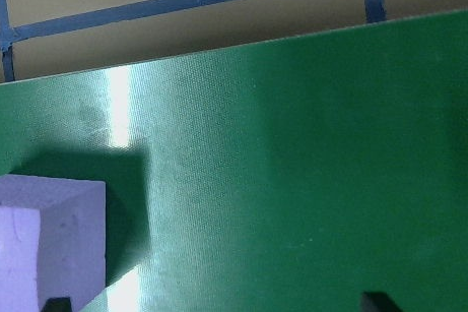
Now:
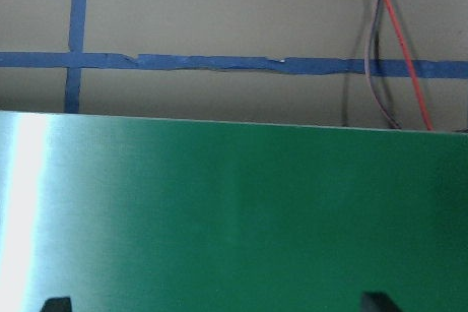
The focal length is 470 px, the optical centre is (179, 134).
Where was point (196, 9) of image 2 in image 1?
out of view
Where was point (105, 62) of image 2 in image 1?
out of view
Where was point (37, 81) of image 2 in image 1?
out of view
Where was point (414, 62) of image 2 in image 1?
out of view
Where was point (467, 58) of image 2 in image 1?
out of view
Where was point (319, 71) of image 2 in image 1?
out of view
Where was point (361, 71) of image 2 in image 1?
out of view
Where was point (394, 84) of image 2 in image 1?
out of view
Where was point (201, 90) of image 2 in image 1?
out of view
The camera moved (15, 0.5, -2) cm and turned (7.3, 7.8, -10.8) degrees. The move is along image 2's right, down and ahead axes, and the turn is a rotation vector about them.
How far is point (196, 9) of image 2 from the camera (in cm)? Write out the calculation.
Match in image 1: out of view, so can't triangulate
Depth ≈ 29.1 cm
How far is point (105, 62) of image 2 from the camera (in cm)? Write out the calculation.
Match in image 1: out of view, so can't triangulate
Depth ≈ 29.9 cm
